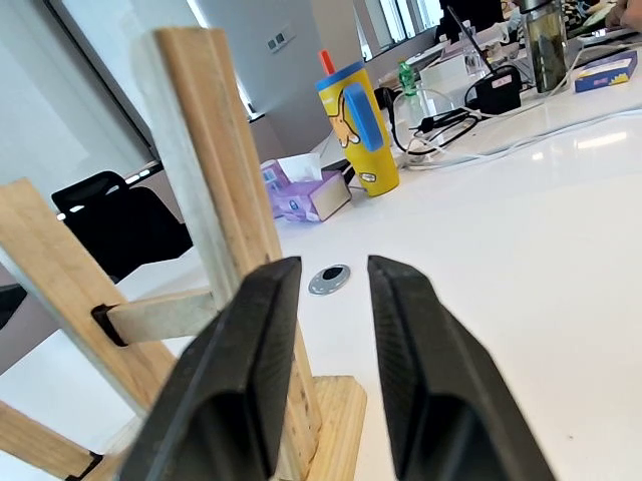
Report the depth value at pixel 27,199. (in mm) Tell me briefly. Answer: Pixel 27,199 sits 186 mm from the camera.
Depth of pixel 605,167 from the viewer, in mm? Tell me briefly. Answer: The distance between the lens and pixel 605,167 is 324 mm.
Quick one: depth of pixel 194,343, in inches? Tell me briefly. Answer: Looking through the camera, pixel 194,343 is about 2.7 in away.
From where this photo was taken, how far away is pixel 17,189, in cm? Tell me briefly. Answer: Pixel 17,189 sits 18.3 cm from the camera.
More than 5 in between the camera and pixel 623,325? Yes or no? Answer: Yes
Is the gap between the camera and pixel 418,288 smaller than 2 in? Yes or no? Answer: No
